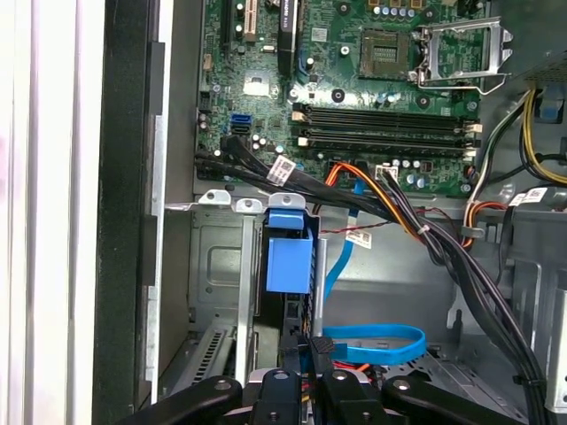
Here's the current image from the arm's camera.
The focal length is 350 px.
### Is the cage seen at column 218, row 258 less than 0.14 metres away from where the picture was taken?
No

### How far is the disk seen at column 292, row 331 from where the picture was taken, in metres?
0.177 metres

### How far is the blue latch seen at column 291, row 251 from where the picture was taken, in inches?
6.7 inches

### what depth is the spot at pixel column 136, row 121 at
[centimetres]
15.0 centimetres

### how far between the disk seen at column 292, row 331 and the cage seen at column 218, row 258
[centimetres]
16.1 centimetres

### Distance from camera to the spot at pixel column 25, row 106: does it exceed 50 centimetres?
No

